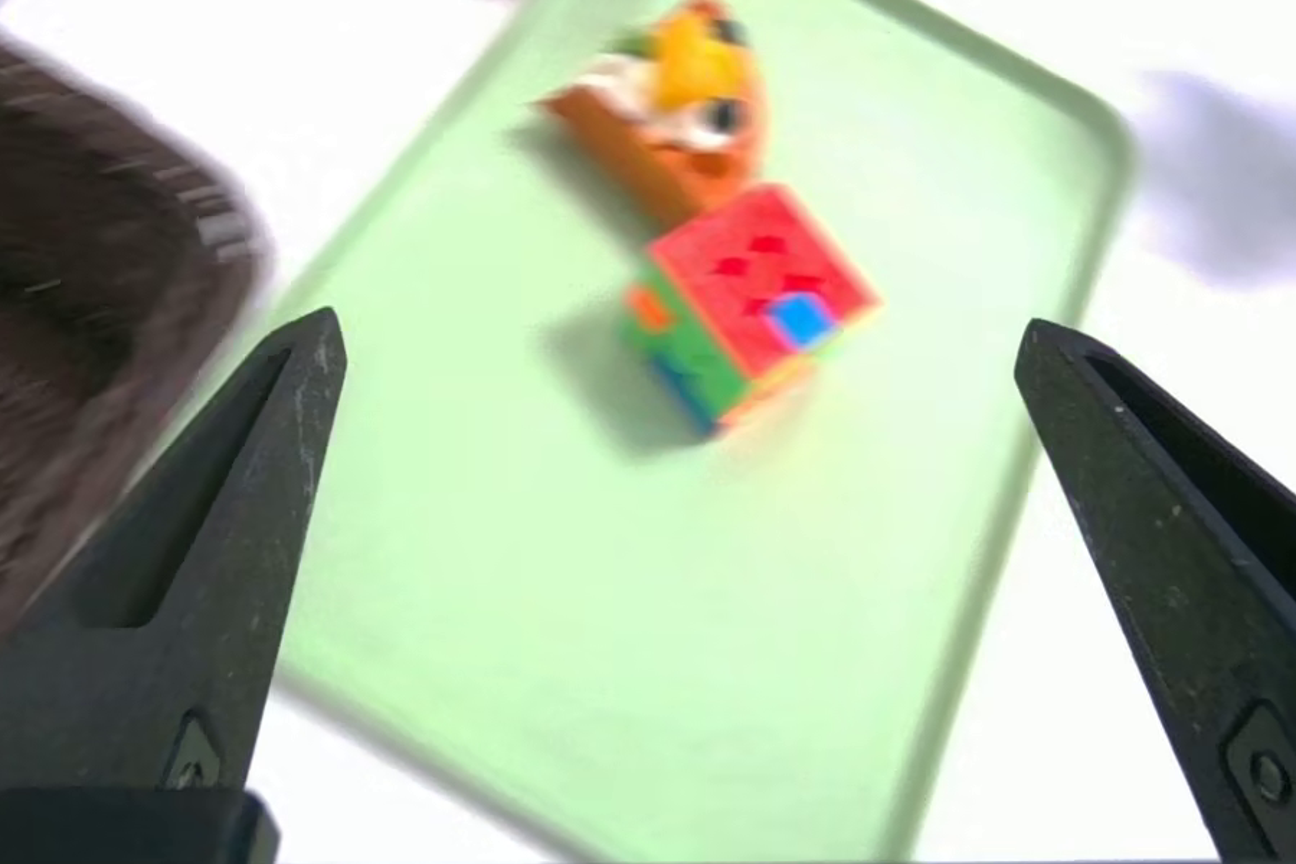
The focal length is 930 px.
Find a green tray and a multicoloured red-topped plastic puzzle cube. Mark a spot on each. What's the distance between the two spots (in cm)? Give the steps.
Green tray: at (642, 619), depth ≈ 31.0 cm
Multicoloured red-topped plastic puzzle cube: at (750, 291), depth ≈ 29.9 cm
Gap across the image ≈ 11.4 cm
Depth gap = 31.0 − 29.9 = 1.1 cm
Distance = √(gap across the image² + depth gap²) = √(11.4² + 1.1²) = 11.5 cm
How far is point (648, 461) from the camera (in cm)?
33.2
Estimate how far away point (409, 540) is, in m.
0.307
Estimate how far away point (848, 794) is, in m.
0.298
